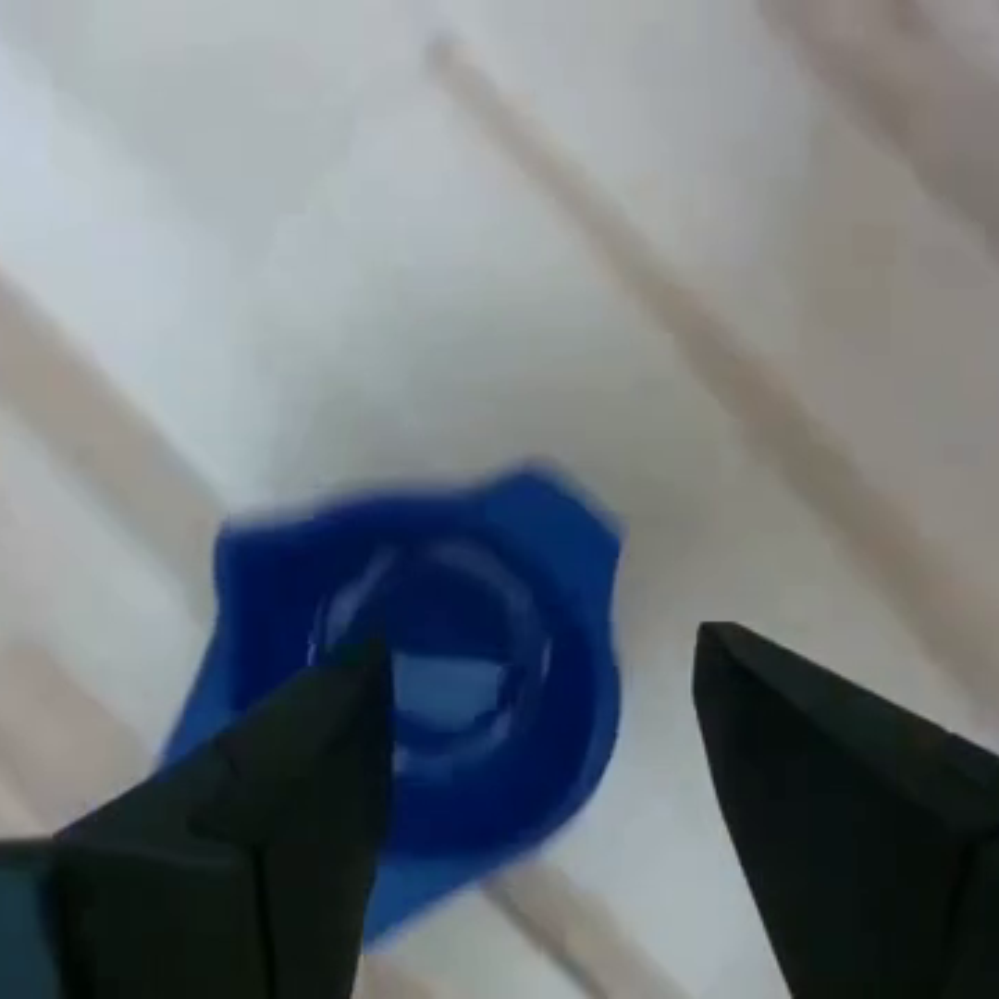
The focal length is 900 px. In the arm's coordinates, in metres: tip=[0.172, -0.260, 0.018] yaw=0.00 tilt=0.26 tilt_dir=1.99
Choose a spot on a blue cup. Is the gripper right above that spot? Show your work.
Blue cup: pixel (462, 573)
Going straight down, the gripper lands at: (546, 631)
Offset right in the image: about -0.012 m
Offset up in the image: about 0.009 m
Image right, in the arm's axes = (cos(yaw), sin(yaw)) = (cos(0.00), sin(0.00)) = (1.000, 0.000)
Image up, in the arm's axes = (-sin(yaw), cos(yaw)) = (0.000, 1.000)
Move = offset right * image right + offset up * image up = -0.012 * (1.000, 0.000) + 0.009 * (0.000, 1.000) = (-0.012, 0.009) m
Goal = tip + move = (0.172, -0.260) + (-0.012, 0.009) = (0.160, -0.251) m
Distance to move = sqrt((-0.012)^2 + 0.009^2) = 0.015 m
Lined up (within 0.02 m)? 0.015 < 0.02, so yes
